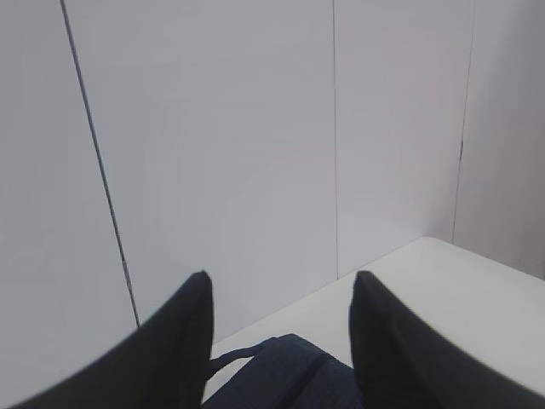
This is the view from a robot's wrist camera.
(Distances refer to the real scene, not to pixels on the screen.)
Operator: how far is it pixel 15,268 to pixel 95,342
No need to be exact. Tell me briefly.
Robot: About 14 cm apart.
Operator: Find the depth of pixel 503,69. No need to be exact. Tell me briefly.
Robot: The camera is 80 cm from pixel 503,69.
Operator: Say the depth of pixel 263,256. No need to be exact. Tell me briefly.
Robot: It's roughly 61 cm from the lens.
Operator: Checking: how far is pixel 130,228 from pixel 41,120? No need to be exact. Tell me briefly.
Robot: Approximately 15 cm.
